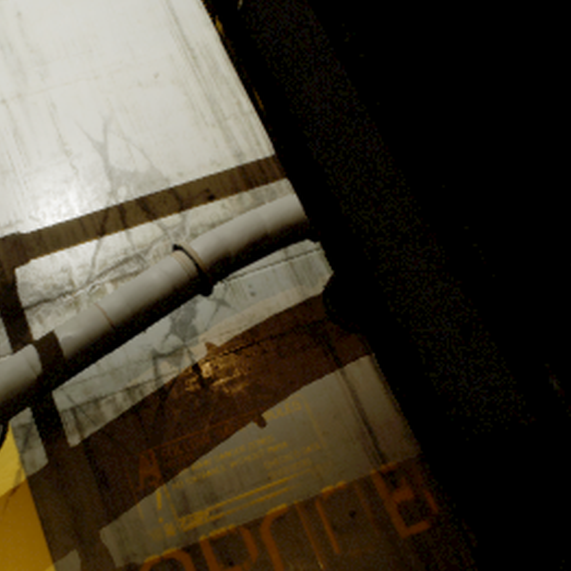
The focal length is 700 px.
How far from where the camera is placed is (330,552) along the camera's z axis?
7223mm

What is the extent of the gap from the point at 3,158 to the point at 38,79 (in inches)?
48.9

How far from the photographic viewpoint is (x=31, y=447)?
23.2ft

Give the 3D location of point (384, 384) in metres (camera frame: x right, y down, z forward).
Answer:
(1.07, 1.16, 8.11)

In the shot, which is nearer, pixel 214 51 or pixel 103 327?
pixel 103 327

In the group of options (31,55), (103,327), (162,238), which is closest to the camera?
(103,327)

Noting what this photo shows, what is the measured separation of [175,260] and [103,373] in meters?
1.65

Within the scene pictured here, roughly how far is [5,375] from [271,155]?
4.51m

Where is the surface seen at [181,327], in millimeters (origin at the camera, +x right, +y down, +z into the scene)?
(-1222, 508, 7936)

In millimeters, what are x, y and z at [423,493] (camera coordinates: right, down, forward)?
(1447, 2276, 7673)

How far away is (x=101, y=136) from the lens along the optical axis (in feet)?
28.8

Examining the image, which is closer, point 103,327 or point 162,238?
point 103,327

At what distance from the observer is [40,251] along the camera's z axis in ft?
26.2

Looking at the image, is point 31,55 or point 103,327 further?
point 31,55

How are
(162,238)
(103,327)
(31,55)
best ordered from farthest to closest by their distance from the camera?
(31,55) → (162,238) → (103,327)

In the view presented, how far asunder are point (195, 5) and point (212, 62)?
960 mm

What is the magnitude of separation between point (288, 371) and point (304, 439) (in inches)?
31.0

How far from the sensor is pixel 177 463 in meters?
7.29

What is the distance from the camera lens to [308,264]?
855 centimetres

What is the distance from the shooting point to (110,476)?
7097mm

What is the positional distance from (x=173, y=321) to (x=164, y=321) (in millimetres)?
101

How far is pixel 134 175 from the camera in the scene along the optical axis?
8.63 metres

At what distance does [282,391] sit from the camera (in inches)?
309
